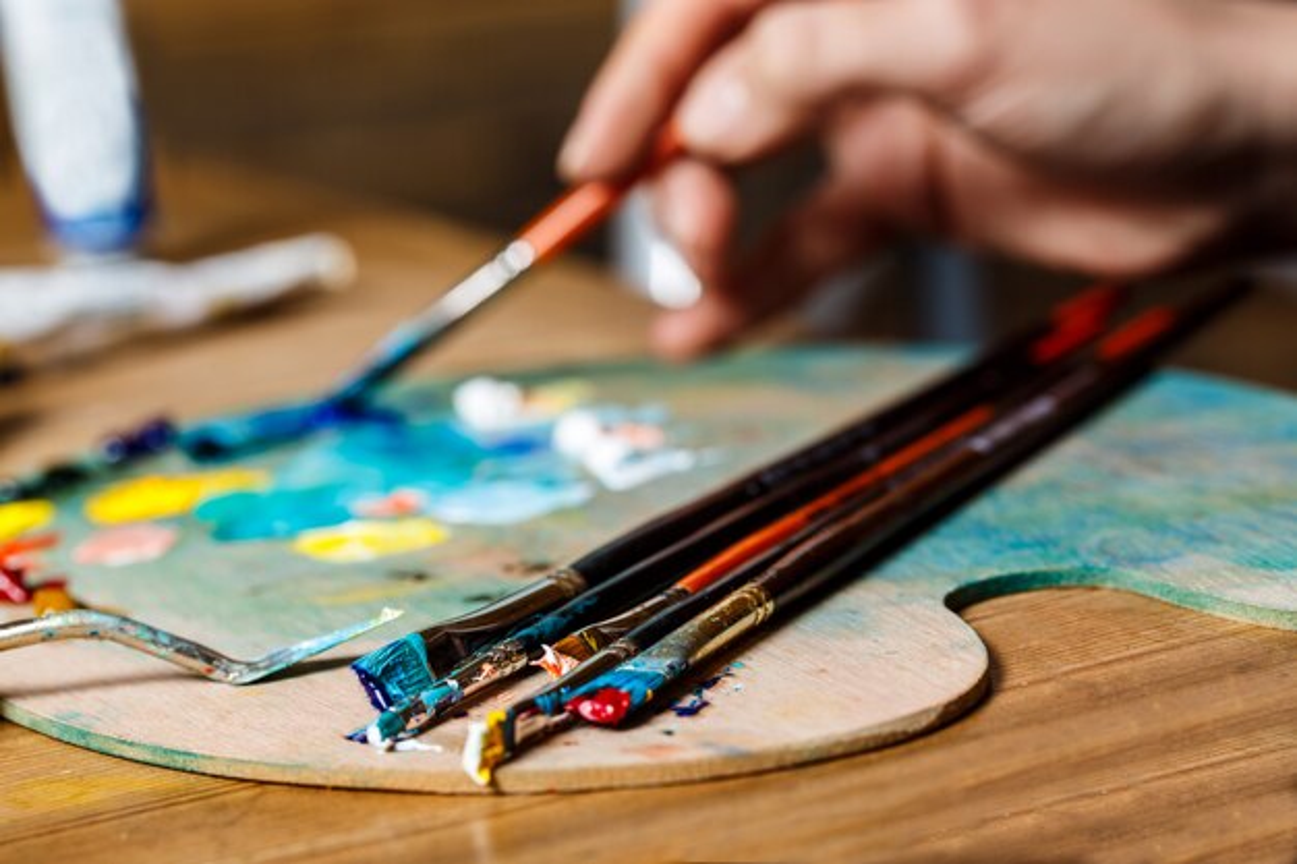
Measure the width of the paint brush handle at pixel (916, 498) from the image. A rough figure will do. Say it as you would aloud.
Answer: Eight millimetres.
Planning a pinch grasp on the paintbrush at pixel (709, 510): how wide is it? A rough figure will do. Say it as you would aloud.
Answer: Ten millimetres.
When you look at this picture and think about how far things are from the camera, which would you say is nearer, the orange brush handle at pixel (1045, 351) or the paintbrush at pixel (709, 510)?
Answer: The paintbrush.
